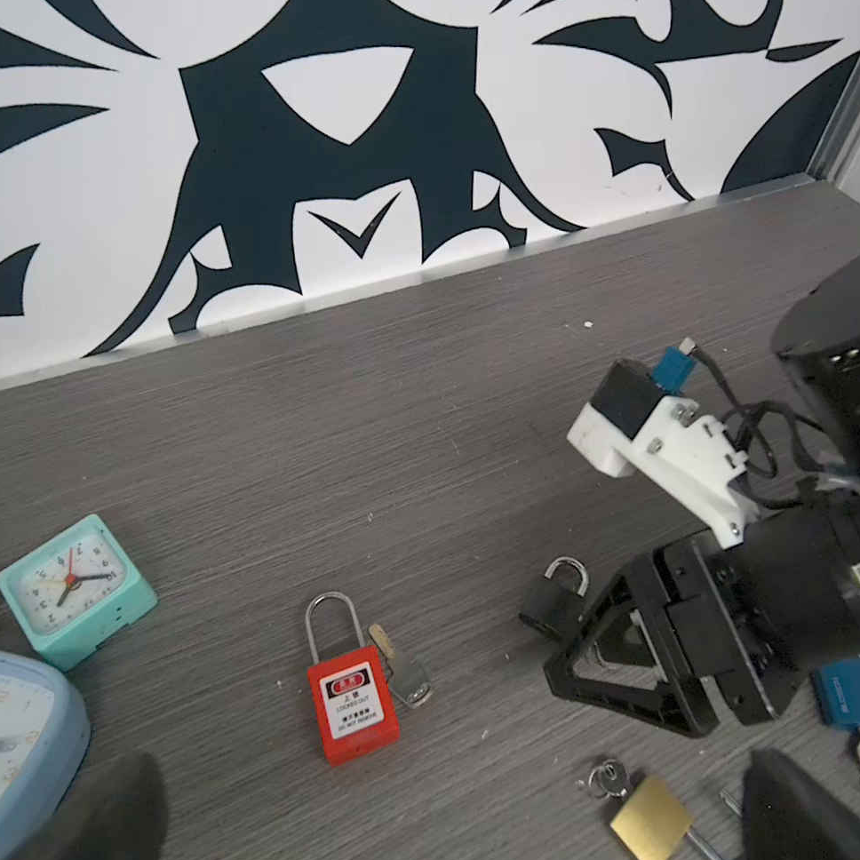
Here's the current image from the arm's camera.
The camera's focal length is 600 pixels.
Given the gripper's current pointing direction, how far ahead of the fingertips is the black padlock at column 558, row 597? 0.223 metres
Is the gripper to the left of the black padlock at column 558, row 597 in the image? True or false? True
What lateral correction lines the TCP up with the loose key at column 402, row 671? Left by 0.022 metres
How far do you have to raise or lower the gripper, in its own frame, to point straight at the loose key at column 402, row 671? Down by 0.170 metres
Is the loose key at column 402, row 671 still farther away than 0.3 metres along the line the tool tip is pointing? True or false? False
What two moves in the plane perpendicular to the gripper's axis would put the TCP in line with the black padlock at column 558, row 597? Right by 0.071 metres; down by 0.147 metres
